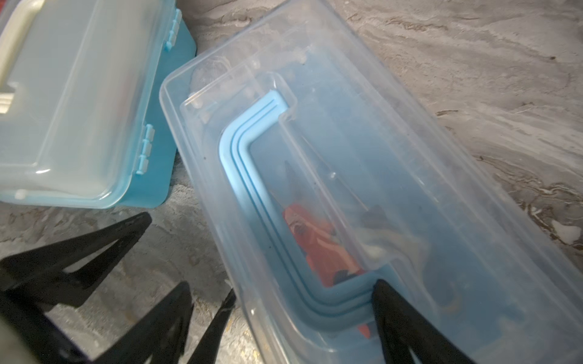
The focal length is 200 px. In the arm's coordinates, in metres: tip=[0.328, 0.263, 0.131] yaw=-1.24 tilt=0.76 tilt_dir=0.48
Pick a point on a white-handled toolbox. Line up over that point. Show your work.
White-handled toolbox: pixel (78, 109)
Where the gripper would land: (301, 266)
Error right in the image ≈ -0.181 m
Error up in the image ≈ 0.121 m
Image right, in the arm's axes = (cos(yaw), sin(yaw)) = (cos(-1.24), sin(-1.24)) = (0.325, -0.946)
Image up, in the arm's axes = (-sin(yaw), cos(yaw)) = (0.946, 0.325)
Move = error right · image right + error up · image up = -0.181 · (0.325, -0.946) + 0.121 · (0.946, 0.325) = (0.056, 0.211) m
Target = tip + move = (0.328, 0.263) + (0.056, 0.211) = (0.384, 0.474) m
Distance to move = √(0.056² + 0.211²) = 0.218 m
Lined up before the move (within 0.02 m)? 0.218 ≥ 0.02, so no
